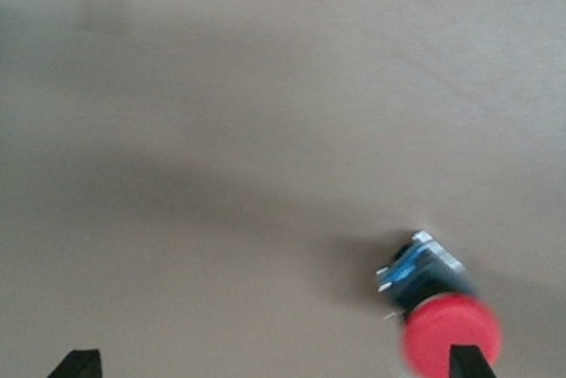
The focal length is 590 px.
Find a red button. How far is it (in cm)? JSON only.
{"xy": [448, 321], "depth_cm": 23.0}
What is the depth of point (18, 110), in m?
0.29
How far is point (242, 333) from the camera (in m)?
0.31
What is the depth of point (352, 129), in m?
0.29
